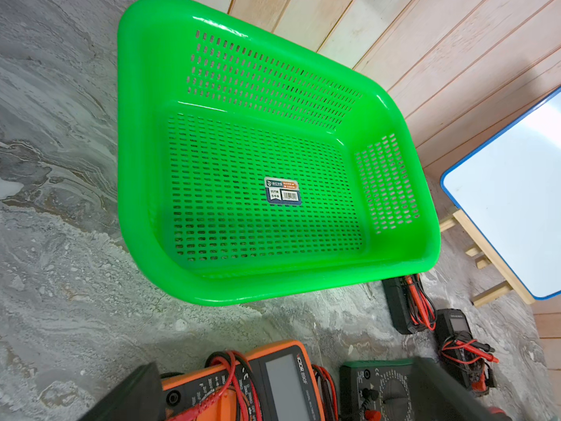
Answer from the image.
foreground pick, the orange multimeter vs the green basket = orange multimeter
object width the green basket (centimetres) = 26.2
